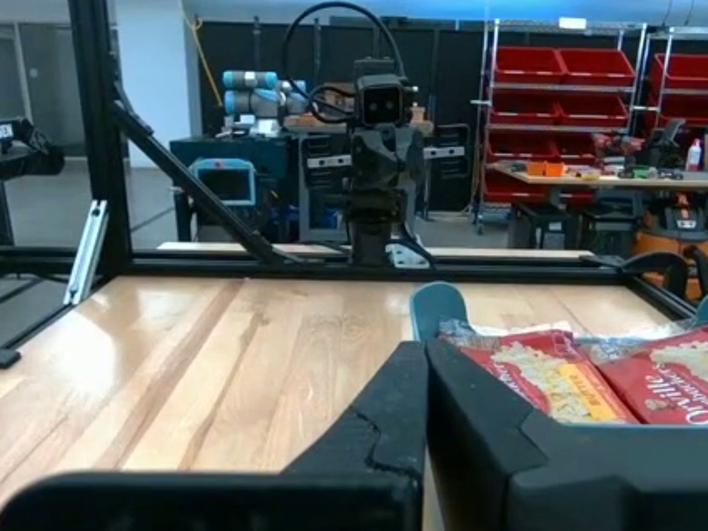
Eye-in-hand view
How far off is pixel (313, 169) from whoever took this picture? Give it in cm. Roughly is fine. 61
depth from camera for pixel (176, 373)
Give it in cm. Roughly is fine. 50
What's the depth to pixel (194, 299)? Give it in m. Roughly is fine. 0.68
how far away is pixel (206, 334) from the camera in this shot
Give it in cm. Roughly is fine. 58
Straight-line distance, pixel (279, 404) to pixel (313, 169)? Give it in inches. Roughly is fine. 11
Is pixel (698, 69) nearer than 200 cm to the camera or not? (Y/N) N.
